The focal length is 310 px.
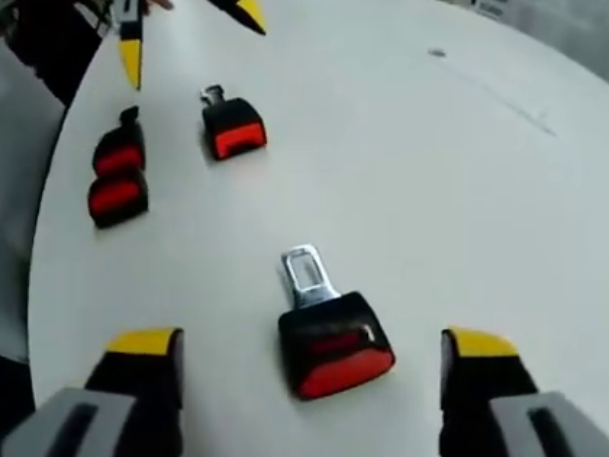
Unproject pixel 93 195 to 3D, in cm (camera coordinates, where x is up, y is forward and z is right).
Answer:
(2.2, 19.7, -16.6)

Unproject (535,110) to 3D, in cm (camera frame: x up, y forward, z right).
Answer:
(15.1, 30.9, 32.3)

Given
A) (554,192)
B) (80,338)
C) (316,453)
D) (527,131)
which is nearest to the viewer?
(316,453)

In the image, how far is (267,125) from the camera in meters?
0.29

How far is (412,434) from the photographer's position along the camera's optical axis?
0.12m

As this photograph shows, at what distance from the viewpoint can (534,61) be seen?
17.69 inches

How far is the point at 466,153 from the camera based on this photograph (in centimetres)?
25.3

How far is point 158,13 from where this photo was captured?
2.840ft

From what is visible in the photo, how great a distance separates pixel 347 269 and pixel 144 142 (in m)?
0.24

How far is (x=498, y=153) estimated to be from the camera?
0.829ft

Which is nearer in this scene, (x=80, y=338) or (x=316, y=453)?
(x=316, y=453)

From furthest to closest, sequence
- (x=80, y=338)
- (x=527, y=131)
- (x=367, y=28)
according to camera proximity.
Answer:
1. (x=367, y=28)
2. (x=527, y=131)
3. (x=80, y=338)

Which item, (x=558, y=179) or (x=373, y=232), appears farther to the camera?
(x=558, y=179)

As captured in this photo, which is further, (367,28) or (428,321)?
(367,28)

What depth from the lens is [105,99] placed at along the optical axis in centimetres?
37.8

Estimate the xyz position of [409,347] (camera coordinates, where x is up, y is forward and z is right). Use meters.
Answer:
(-0.067, 0.154, 0.058)

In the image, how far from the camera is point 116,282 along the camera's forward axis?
184 mm

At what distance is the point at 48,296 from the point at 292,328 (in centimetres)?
19.7

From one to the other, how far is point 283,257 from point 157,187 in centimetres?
13.6

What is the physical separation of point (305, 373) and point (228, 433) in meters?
0.06

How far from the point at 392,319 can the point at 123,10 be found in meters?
0.34

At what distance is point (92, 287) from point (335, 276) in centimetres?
17.4

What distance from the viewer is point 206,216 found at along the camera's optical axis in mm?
219
